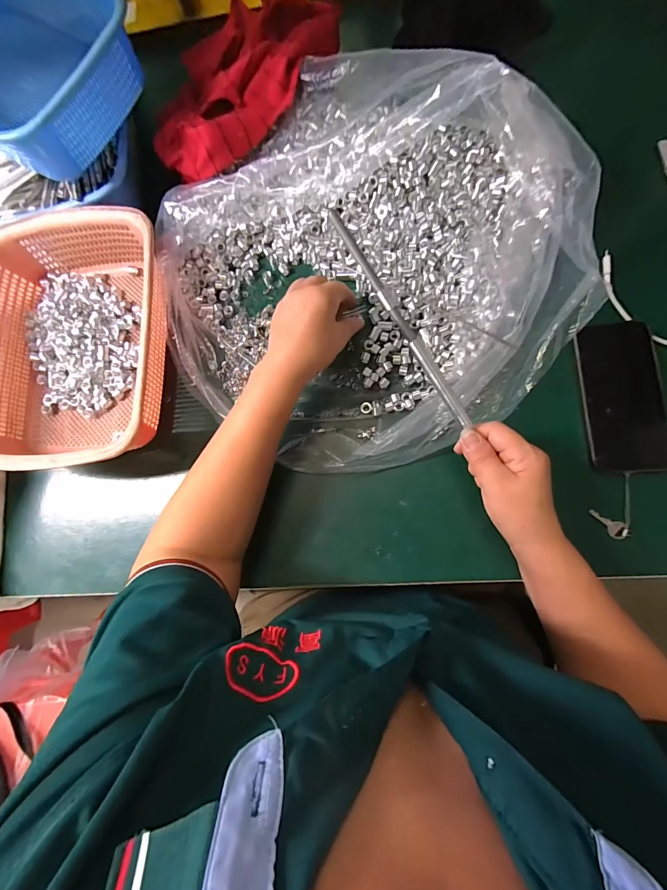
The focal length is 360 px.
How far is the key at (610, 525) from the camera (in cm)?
37.0
